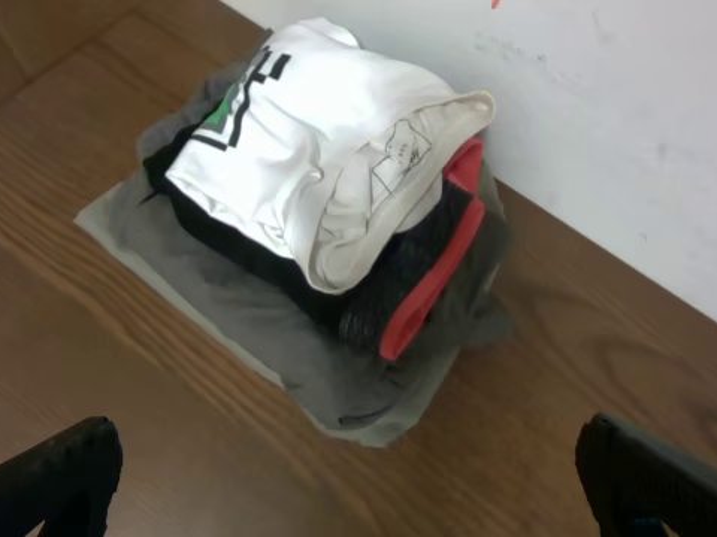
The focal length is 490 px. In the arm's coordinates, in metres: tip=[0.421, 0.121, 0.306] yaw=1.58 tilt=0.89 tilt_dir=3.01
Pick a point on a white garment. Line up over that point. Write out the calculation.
White garment: at (309, 164)
Going straight down, the gripper lands at: (278, 472)
Gap right in the image ≈ 0.003 m
Gap up in the image ≈ 0.207 m
Image right, in the arm's axes = (cos(yaw), sin(yaw)) = (cos(1.58), sin(1.58)) = (-0.009, 1.000)
Image up, in the arm's axes = (-sin(yaw), cos(yaw)) = (-1.000, -0.009)
Move = gap right * image right + gap up * image up = 0.003 * (-0.009, 1.000) + 0.207 * (-1.000, -0.009) = (-0.207, 0.001) m
Target = tip + move = (0.421, 0.121) + (-0.207, 0.001) = (0.214, 0.122) m
Length of the move = sqrt((-0.207)^2 + 0.001^2) = 0.207 m
Lined up before the move (within 0.02 m)? 0.207 >= 0.02, so no
